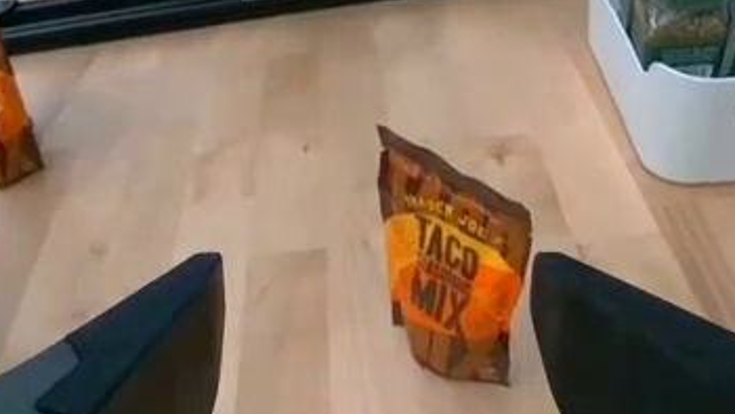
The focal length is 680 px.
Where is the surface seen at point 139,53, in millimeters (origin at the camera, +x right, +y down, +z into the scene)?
(-205, -137, 589)

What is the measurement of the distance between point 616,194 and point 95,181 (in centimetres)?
34.6

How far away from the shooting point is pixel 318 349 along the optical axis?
1.172 ft

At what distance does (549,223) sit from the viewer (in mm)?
403

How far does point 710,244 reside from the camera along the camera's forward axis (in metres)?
0.381

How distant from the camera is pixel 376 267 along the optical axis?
393 mm

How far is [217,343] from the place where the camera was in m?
0.098

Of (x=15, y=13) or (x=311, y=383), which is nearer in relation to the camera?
(x=311, y=383)

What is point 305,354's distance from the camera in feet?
1.167

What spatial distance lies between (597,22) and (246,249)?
29.1 cm

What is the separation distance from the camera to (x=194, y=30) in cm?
60.8

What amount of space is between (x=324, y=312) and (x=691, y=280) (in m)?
0.192

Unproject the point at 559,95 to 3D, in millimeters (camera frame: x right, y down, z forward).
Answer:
(133, -79, 485)

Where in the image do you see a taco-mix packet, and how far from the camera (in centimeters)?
(454, 257), 29.5 centimeters

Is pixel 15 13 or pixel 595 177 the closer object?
pixel 595 177

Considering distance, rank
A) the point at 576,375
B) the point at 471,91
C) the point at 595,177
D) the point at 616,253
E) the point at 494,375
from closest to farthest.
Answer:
the point at 576,375 < the point at 494,375 < the point at 616,253 < the point at 595,177 < the point at 471,91

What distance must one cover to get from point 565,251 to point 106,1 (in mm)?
496

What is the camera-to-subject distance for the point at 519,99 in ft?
1.595
